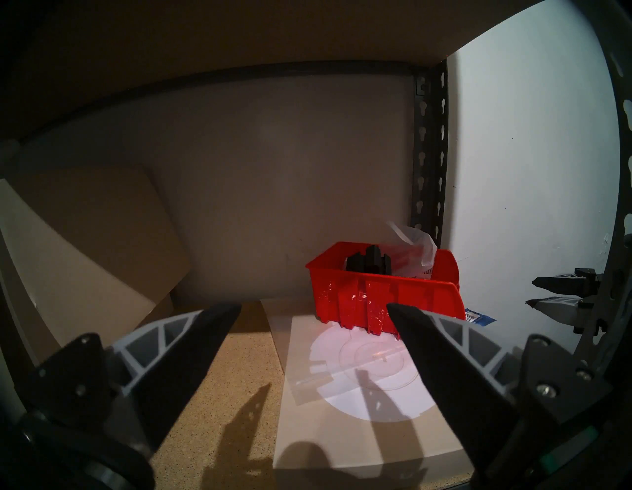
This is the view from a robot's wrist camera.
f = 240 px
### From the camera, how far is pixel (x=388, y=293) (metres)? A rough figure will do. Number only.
0.23

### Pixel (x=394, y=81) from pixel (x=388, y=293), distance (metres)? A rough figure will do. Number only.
0.31

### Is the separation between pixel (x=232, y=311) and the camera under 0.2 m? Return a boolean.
true

